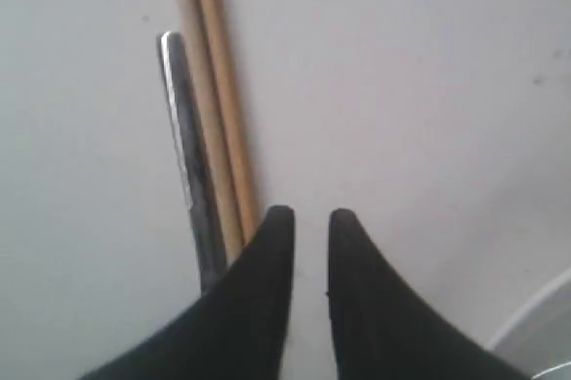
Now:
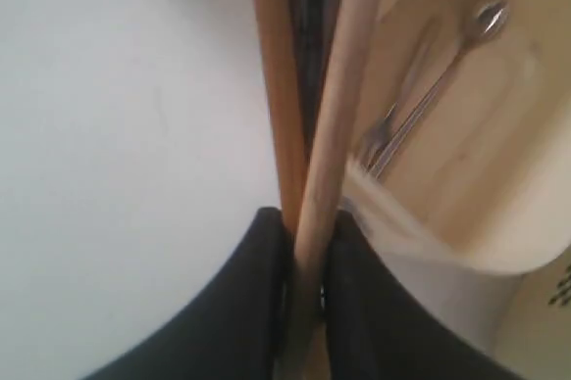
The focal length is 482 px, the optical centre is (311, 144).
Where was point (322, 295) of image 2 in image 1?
moved
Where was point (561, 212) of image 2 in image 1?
out of view
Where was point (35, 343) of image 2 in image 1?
[37, 77]
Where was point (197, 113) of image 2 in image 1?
out of view
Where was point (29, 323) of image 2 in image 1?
[25, 48]
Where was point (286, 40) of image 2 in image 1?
moved
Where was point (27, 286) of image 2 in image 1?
out of view
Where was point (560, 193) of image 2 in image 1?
out of view
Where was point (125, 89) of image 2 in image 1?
out of view
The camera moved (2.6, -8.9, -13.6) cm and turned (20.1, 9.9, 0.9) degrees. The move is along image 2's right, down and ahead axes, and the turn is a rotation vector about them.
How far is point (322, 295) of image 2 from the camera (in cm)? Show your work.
Same point in image 1: it moved, so can't triangulate
Depth by eye ≈ 10.9 cm
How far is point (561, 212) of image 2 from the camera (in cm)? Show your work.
Same point in image 1: out of view, so can't triangulate
Depth by eye ≈ 26.3 cm
